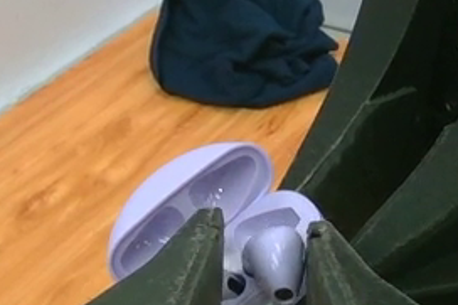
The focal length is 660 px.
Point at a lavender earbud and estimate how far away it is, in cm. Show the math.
Location: (275, 255)
Edge pixels: (273, 226), (273, 299)
Size in the image = 299 − 226 = 73 px
Real size ≈ 1.6 cm
Distance from the camera = focal length × real size / size in the image = 660 × 1.6 / 73 = 14.5 cm
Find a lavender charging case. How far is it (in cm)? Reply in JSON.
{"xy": [226, 176], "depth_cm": 16.0}
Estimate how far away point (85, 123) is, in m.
0.679
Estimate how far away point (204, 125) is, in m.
0.654
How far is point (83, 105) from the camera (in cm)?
70.8
